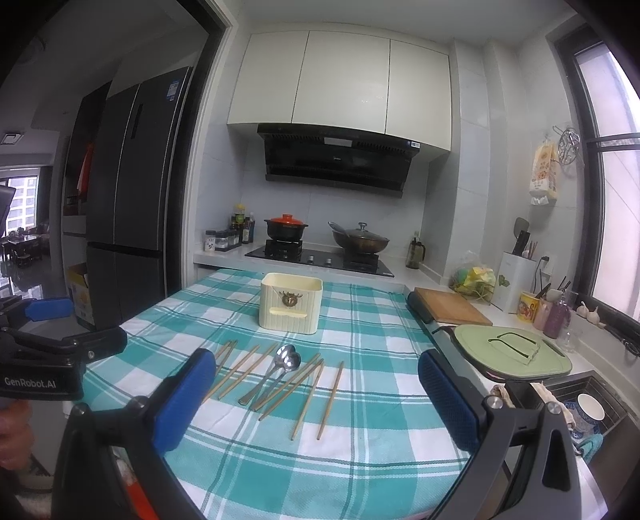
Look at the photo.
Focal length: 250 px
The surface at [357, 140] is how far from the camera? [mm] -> Approx. 1121 mm.
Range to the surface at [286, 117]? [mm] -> Approx. 1080 mm.
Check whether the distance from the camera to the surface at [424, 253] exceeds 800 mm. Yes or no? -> Yes.
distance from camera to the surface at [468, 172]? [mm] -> Approx. 957 mm.
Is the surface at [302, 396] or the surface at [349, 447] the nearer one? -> The surface at [349, 447].
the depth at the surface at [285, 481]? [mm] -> Approx. 227 mm.
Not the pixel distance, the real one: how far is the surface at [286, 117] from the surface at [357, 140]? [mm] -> Approx. 392 mm.
